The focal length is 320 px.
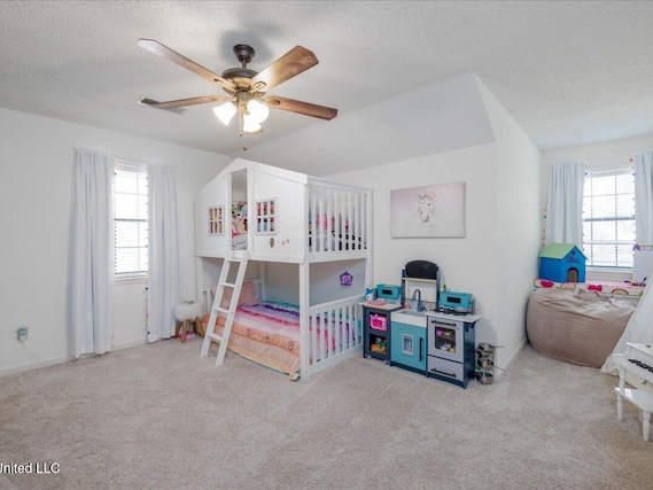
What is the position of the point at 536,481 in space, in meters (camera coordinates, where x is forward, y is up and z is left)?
(1.69, -1.25, -1.11)

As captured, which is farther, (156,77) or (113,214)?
(113,214)

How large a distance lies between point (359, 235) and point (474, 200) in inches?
50.4

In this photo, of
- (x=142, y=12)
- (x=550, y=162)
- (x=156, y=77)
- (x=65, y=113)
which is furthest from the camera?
(x=550, y=162)

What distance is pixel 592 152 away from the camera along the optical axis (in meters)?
4.21

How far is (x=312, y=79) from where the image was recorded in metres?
2.52

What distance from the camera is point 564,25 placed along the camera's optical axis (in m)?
1.87

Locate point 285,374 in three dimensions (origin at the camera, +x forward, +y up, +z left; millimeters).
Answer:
(3047, -1240, 394)

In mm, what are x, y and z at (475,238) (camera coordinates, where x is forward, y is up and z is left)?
(3088, 68, -1447)

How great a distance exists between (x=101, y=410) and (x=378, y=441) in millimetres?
2075

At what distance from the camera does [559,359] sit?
11.0 ft

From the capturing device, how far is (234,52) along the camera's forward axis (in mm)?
2096

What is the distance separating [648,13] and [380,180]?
7.78 feet

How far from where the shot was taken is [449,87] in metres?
2.60

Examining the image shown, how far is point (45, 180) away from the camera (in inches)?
129

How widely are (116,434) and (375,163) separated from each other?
11.2 ft

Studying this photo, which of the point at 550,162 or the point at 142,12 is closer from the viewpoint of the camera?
the point at 142,12

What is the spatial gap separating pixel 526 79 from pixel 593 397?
8.54 feet

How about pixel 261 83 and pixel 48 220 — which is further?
pixel 48 220

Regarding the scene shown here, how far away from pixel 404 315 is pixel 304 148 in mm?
2324

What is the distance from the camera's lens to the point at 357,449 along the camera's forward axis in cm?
195

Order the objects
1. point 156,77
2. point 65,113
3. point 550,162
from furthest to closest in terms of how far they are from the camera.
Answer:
point 550,162 > point 65,113 > point 156,77

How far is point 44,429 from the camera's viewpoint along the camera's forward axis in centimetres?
217
